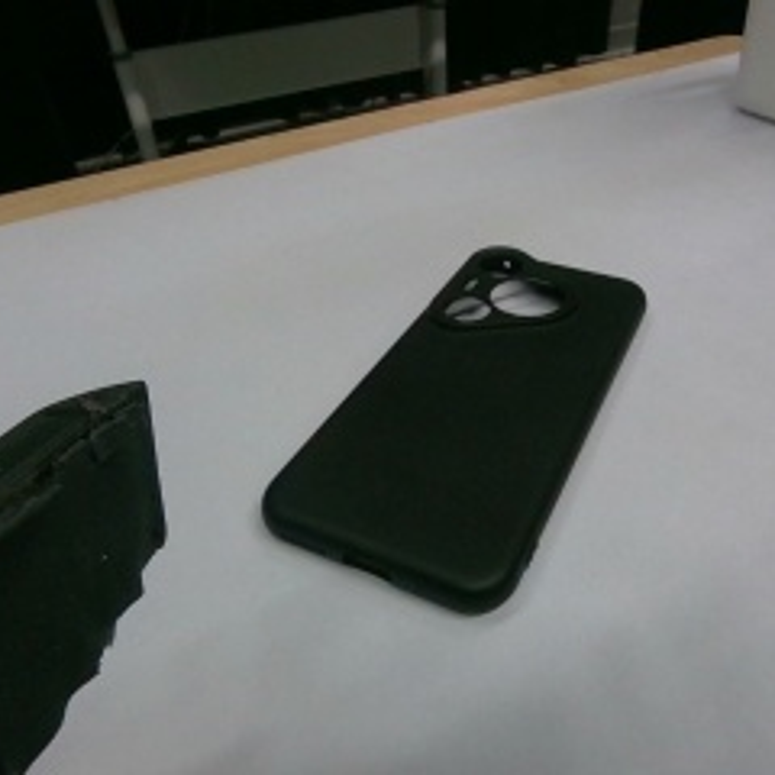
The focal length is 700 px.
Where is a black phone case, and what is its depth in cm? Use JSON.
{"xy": [411, 492], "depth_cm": 19.9}
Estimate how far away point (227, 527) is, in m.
0.20
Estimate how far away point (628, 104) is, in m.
0.47
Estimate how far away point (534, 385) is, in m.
0.23
